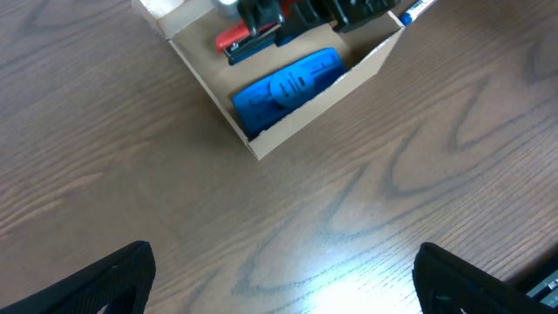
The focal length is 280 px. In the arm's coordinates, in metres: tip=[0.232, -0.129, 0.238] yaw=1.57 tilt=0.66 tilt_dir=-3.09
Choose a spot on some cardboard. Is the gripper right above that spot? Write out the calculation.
Cardboard: at (187, 21)
Spot straight below the gripper: (287, 227)
Gap right in the picture: about -0.141 m
Gap up in the picture: about 0.277 m
Picture right, in the arm's axes = (cos(yaw), sin(yaw)) = (cos(1.57), sin(1.57)) = (0.001, 1.000)
Picture up, in the arm's axes = (-sin(yaw), cos(yaw)) = (-1.000, 0.001)
Move = gap right * picture right + gap up * picture up = -0.141 * (0.001, 1.000) + 0.277 * (-1.000, 0.001) = (-0.277, -0.141) m
Target = tip + move = (0.232, -0.129) + (-0.277, -0.141) = (-0.045, -0.270) m
Length of the move = sqrt((-0.277)^2 + (-0.141)^2) = 0.311 m
Lined up (within 0.02 m)? 0.311 >= 0.02, so no
